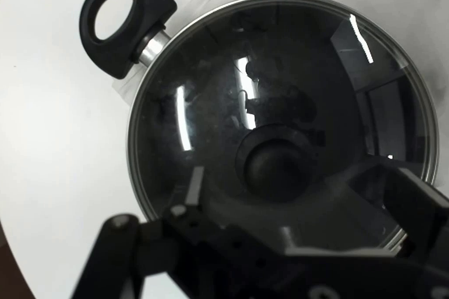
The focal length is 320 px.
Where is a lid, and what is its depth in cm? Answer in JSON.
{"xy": [266, 145], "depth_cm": 21.3}
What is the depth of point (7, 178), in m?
0.41
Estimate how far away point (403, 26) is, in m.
0.33
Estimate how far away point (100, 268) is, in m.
0.09
